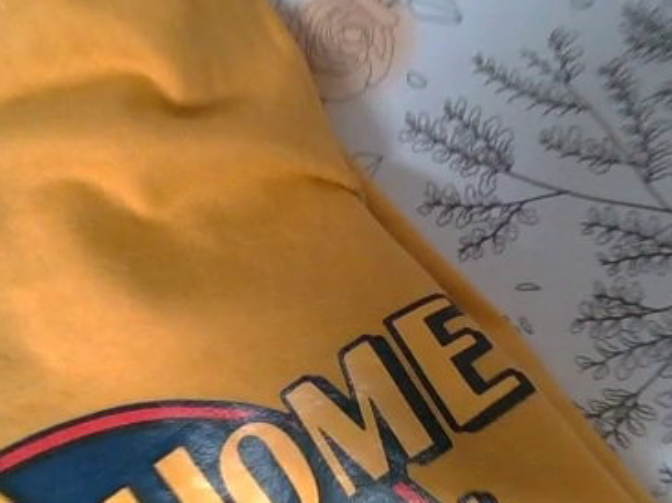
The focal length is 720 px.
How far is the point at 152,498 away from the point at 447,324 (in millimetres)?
64

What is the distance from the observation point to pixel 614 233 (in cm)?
14.2

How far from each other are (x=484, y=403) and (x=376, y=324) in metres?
0.024

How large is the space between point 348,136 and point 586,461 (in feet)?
0.277

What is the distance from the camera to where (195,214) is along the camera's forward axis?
13.9cm

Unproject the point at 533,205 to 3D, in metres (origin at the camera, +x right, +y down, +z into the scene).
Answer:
(0.041, -0.010, 0.147)

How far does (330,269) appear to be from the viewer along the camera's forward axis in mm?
136

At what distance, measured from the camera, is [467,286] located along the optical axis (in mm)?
150

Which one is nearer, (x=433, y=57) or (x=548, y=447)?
(x=548, y=447)

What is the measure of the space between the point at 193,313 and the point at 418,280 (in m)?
0.043

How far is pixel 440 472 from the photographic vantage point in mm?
124

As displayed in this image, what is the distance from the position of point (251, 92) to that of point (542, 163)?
6.1 centimetres

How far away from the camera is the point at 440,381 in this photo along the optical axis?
0.418ft

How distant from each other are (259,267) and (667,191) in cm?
8.2

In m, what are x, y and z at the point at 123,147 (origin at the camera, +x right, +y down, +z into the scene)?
(-0.041, -0.020, 0.142)

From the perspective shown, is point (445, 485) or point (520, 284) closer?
point (445, 485)

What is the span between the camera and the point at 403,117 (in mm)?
157

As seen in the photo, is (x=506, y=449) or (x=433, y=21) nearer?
(x=506, y=449)

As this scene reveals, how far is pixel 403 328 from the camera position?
0.431 feet

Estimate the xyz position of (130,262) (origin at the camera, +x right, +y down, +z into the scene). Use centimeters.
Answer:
(-3.9, 0.2, 13.8)

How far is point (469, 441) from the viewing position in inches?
4.90
